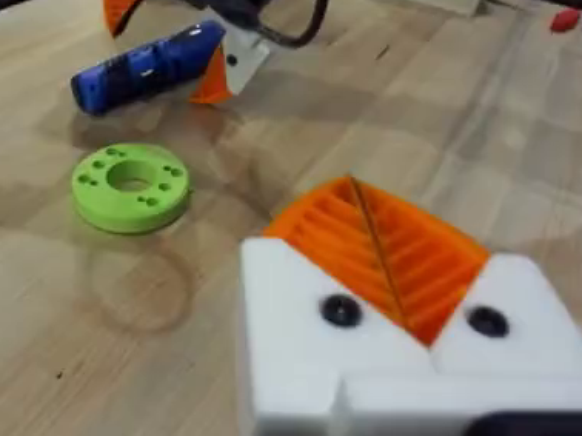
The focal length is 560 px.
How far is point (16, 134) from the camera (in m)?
0.490
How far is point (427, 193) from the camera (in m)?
0.462
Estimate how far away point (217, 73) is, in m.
0.514
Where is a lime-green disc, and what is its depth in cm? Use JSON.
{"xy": [130, 177], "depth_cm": 44.4}
